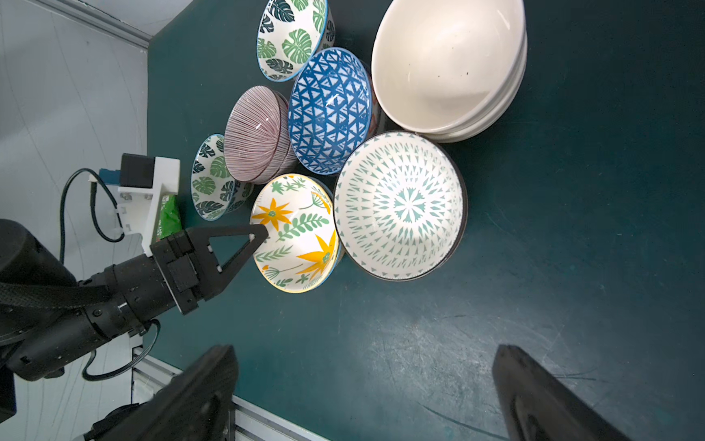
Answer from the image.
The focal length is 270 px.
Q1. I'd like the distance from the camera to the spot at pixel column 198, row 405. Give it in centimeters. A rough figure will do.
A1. Approximately 8cm.

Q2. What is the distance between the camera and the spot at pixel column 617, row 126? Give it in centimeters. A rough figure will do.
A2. Approximately 21cm.

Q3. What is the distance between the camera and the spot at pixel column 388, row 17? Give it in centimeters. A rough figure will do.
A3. Approximately 22cm.

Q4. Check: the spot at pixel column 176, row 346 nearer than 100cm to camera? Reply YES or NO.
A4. YES.

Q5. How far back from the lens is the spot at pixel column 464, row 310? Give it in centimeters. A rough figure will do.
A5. Approximately 27cm.

